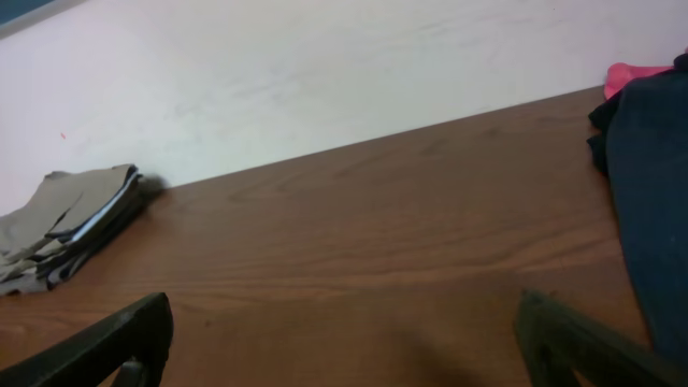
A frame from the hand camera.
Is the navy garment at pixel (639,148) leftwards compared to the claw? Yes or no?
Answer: no
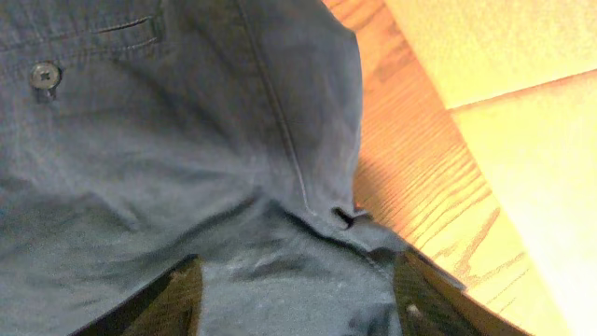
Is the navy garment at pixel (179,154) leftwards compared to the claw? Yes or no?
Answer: yes
